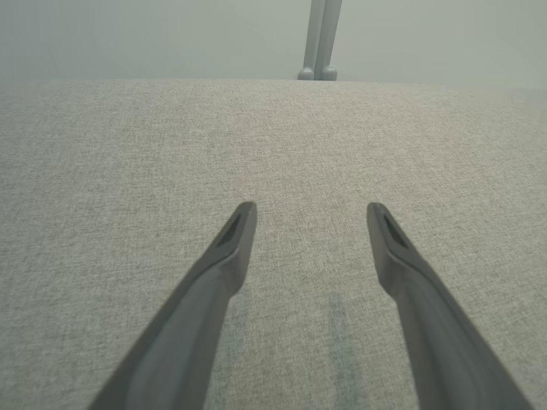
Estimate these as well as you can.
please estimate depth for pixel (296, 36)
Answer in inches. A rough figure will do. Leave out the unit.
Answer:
23
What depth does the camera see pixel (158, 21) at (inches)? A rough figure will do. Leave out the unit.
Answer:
20
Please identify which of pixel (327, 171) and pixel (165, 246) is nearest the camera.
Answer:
pixel (165, 246)
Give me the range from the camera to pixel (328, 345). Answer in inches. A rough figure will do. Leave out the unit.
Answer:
5
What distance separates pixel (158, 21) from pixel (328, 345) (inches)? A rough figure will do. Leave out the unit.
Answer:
23
